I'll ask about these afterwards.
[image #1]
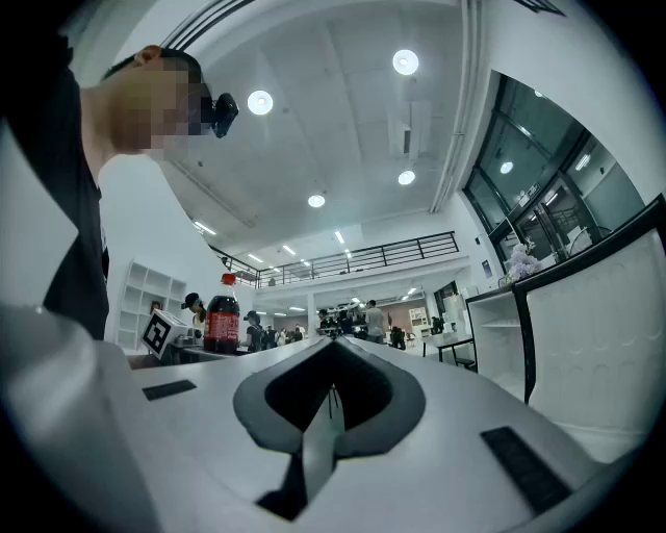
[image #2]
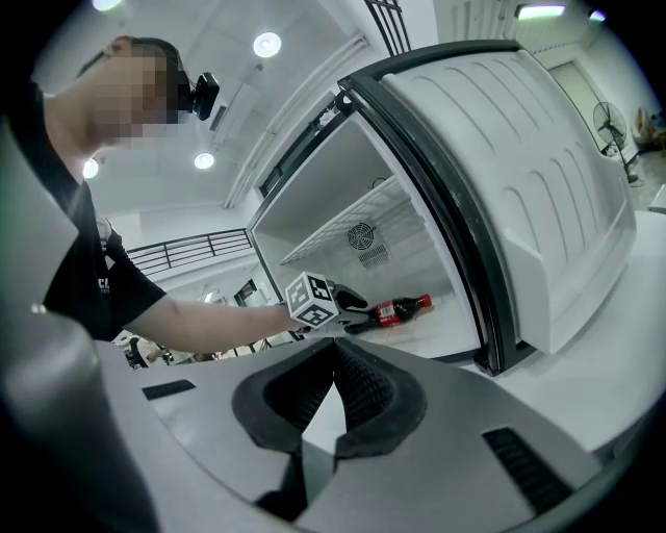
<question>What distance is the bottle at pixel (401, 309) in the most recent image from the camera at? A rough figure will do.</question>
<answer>about 0.4 metres</answer>
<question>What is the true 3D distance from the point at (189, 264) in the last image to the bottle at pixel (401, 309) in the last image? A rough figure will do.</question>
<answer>about 4.6 metres</answer>
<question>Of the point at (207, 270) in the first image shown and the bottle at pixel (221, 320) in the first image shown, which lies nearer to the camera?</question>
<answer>the bottle at pixel (221, 320) in the first image shown</answer>
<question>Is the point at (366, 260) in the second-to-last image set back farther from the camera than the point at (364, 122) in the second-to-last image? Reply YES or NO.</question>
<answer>YES</answer>
